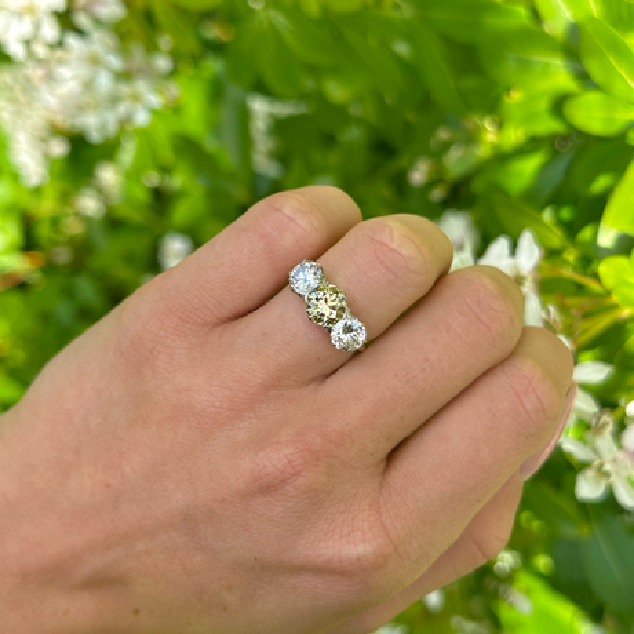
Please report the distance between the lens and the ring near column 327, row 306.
5.8in
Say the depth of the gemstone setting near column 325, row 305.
5.8in
